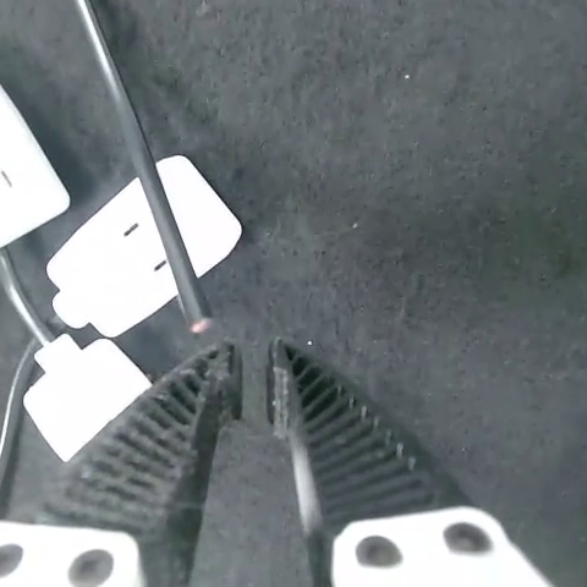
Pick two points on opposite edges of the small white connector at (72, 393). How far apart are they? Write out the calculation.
True size ≈ 3.2 cm
Edges: (36, 426), (120, 351)
Size in pixels = √((120 − 36)² + (426 − 351)²) = 113 px
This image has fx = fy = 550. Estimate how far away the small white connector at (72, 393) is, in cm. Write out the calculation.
Distance = focal length × true size / size in pixels = 550 × 3.2 / 113 = 15.6 cm
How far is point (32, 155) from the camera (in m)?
0.14
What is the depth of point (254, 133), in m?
0.16
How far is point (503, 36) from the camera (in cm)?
14.9
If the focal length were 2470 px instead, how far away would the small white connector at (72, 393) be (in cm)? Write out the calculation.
Distance = focal length × true size / size in pixels = 2470 × 3.2 / 113 = 69.9 cm
